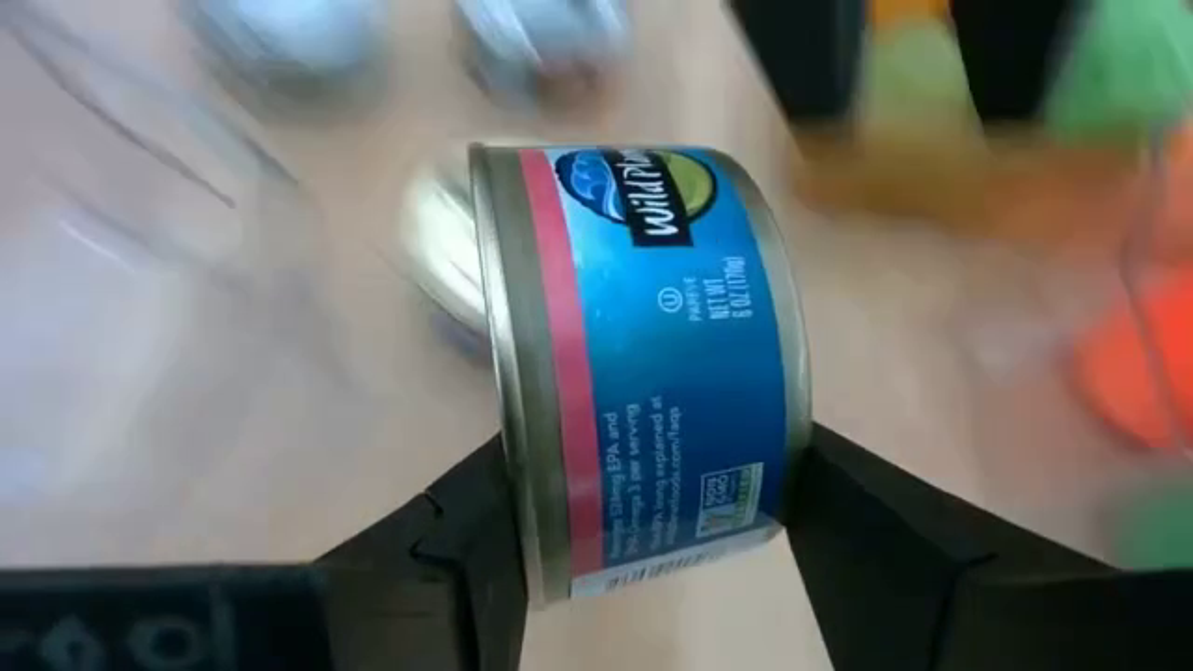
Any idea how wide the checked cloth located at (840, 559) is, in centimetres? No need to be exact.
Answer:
Not found.
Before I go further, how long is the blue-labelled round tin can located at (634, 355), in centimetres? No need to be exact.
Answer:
6
